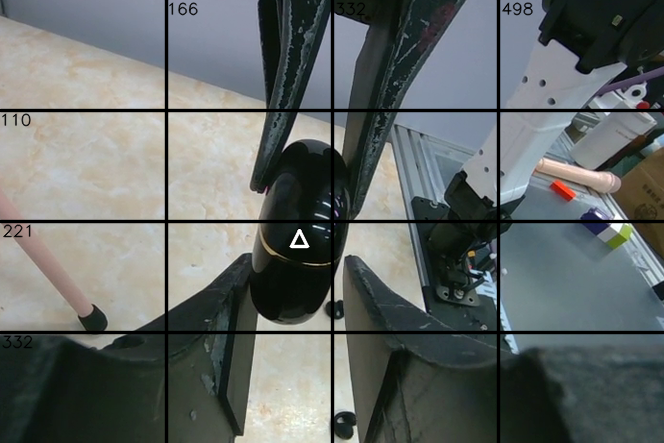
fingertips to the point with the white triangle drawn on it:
48 mm
